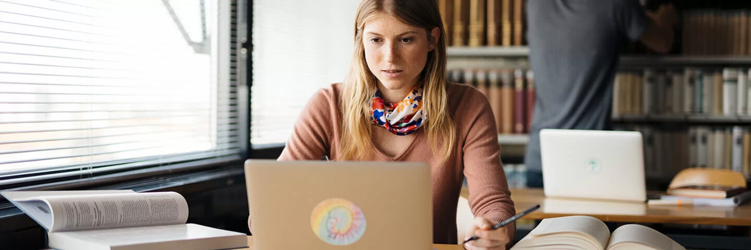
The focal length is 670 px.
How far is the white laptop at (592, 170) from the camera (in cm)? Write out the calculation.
Edge pixels: (541, 164), (644, 166)
Real span ≈ 34.6 cm
Span in the image = √((644 - 541)² + (166 - 164)²) = 103 px
Distance = focal length × real span / span in the image = 670 × 34.6 / 103 = 225.1 cm
